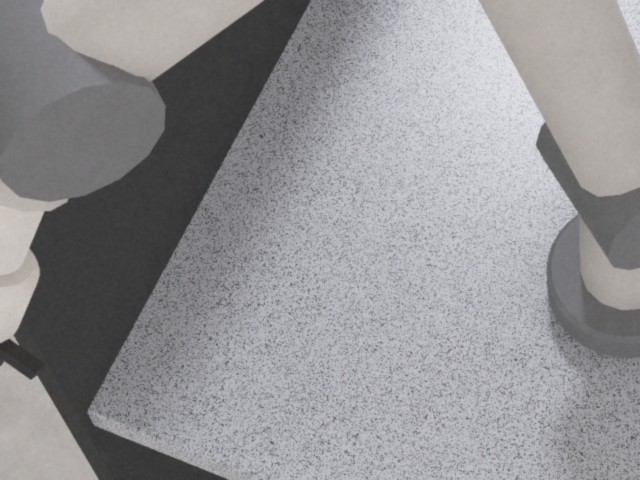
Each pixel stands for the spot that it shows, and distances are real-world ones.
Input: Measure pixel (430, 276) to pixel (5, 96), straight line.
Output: Roughly 0.63 meters.
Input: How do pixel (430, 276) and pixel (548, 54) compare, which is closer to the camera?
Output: Pixel (548, 54).
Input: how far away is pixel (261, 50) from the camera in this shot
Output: Roughly 1.72 meters.
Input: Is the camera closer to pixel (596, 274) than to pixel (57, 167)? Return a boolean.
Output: False
